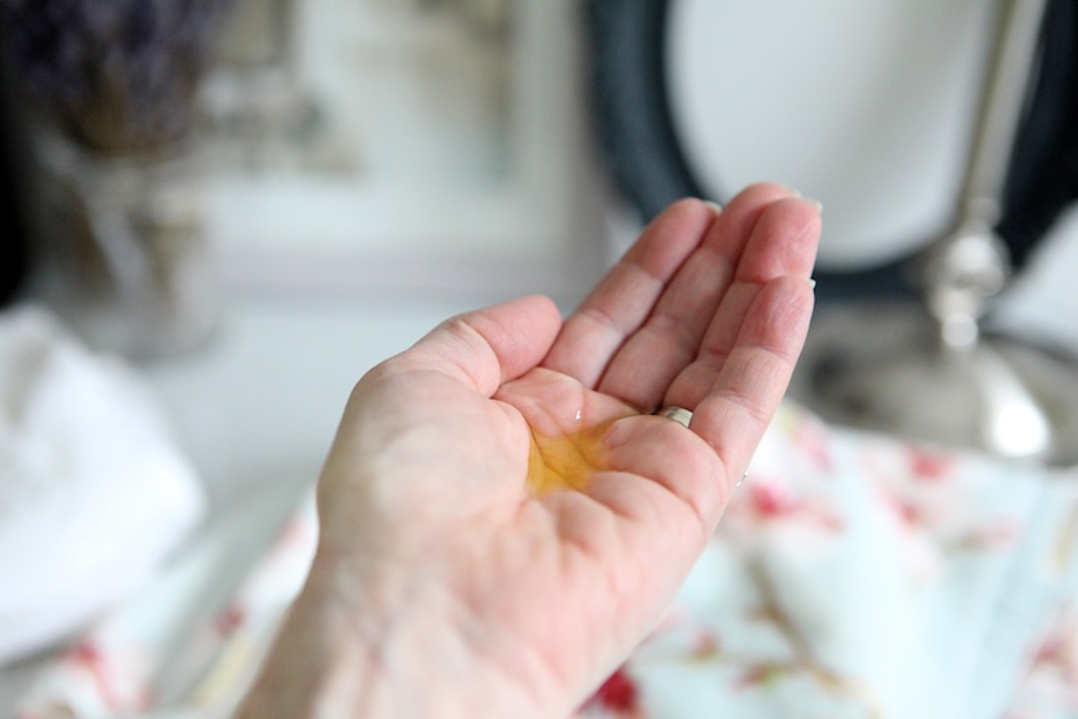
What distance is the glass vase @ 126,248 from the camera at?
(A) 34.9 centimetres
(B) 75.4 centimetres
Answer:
(B)
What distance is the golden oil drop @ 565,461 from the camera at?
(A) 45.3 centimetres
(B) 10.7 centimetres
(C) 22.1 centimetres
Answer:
(A)
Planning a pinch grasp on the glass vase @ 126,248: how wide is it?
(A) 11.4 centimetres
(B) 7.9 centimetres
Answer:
(A)
